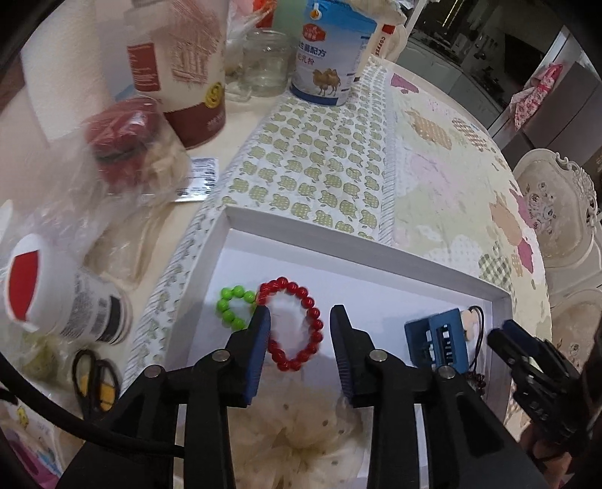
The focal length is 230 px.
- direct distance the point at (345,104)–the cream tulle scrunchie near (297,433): 41.9 cm.
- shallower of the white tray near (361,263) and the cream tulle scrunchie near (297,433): The cream tulle scrunchie.
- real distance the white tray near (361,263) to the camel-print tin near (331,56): 27.6 cm.
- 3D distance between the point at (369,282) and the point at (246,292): 10.6 cm.
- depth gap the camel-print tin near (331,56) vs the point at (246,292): 5.7 cm.
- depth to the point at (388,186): 25.6 cm.
